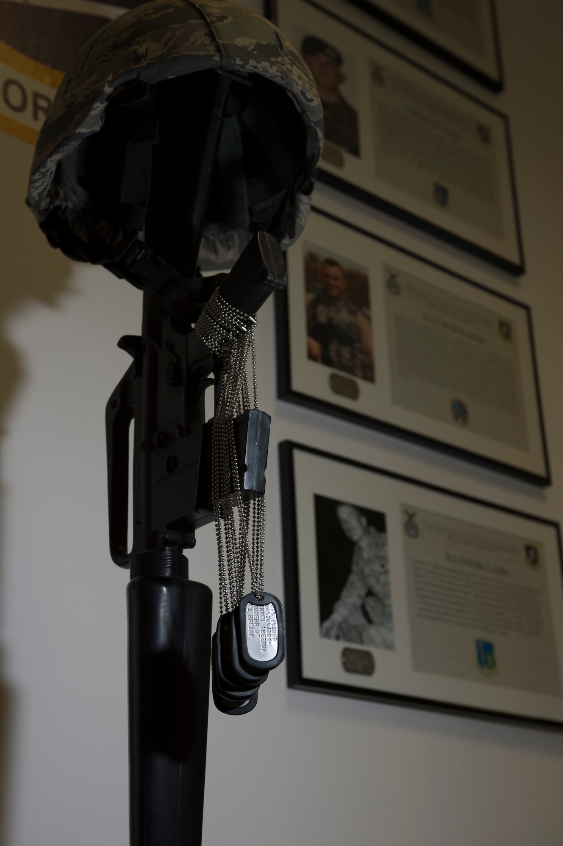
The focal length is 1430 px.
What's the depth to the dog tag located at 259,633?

about 97.3 cm

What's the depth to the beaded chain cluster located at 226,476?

about 101.2 cm

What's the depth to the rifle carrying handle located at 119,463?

about 117.4 cm

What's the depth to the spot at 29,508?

about 132.2 cm

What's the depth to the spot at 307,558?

about 150.6 cm

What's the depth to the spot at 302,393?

about 158.7 cm

